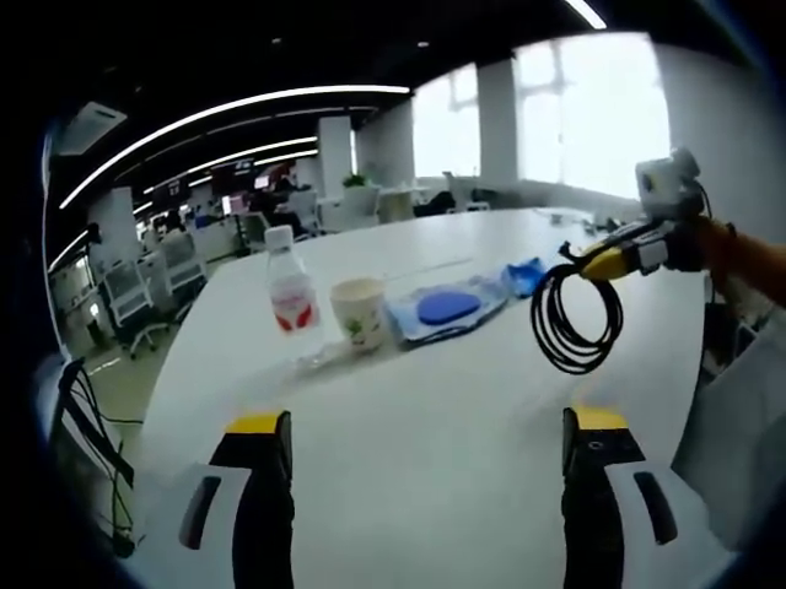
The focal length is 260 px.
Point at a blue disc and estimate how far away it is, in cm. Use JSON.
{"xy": [440, 307], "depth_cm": 40.9}
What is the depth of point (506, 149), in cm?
257.5
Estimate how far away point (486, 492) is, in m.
0.16
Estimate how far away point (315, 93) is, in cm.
329.6
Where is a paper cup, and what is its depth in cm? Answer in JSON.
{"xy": [356, 300], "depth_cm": 29.4}
